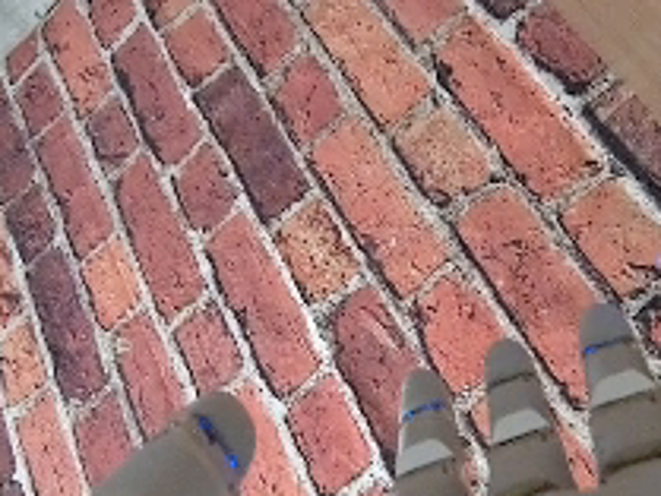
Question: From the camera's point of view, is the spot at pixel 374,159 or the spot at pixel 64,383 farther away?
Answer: The spot at pixel 64,383.

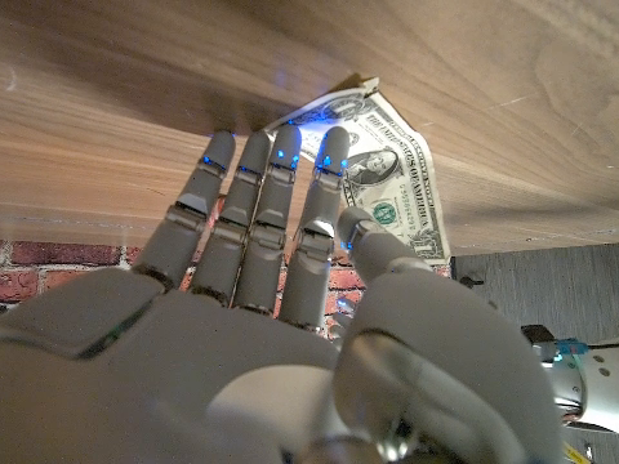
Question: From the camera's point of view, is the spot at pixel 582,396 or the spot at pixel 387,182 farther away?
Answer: The spot at pixel 582,396.

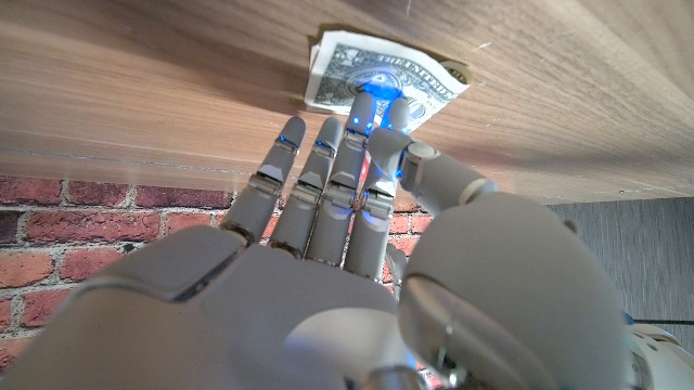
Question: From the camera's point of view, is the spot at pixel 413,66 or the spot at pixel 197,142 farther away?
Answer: The spot at pixel 197,142.

